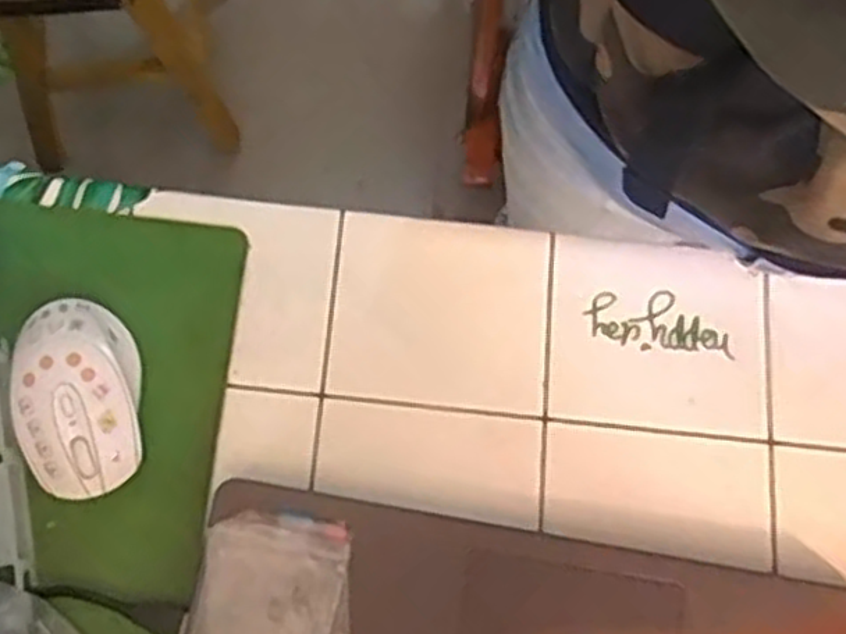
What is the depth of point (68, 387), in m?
0.462
